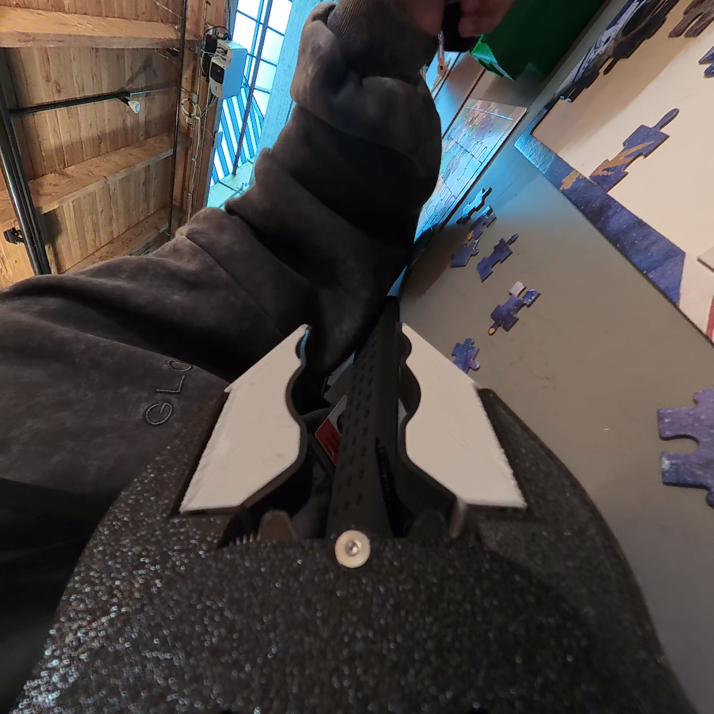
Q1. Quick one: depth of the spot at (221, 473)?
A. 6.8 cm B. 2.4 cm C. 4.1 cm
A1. A.

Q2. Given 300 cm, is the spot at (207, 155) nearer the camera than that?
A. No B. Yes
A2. A.

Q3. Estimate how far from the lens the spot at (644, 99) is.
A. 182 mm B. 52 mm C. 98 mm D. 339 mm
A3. A.

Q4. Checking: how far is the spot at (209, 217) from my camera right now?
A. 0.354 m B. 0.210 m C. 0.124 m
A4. A.

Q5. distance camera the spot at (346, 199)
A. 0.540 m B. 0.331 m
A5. B.

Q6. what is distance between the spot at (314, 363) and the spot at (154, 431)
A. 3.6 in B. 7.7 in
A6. B.

